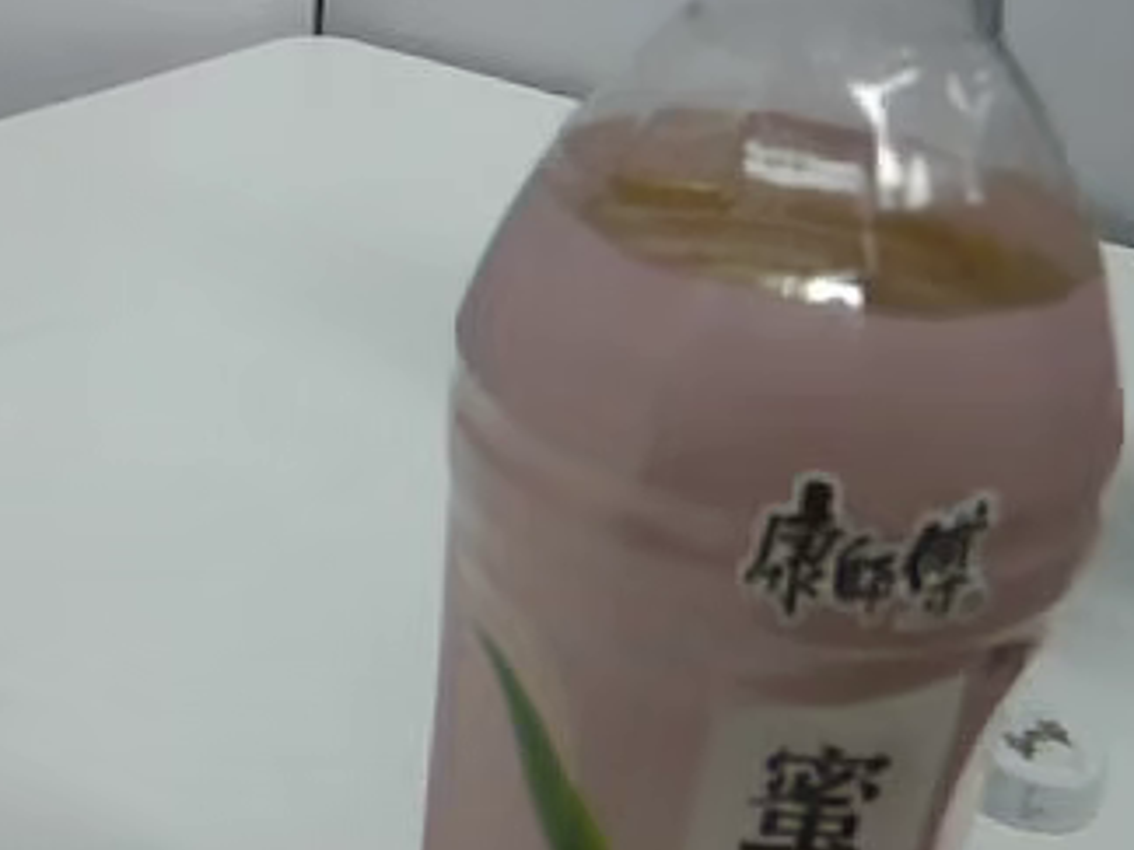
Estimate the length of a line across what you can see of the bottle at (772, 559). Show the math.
Physical span ≈ 5.8 cm
Edges: (445, 532), (1073, 584)
Span in pixels = √((1073 - 445)² + (584 - 532)²) = 630 px
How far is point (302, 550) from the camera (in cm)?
42.9
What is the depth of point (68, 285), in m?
0.557
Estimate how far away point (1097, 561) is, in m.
0.447
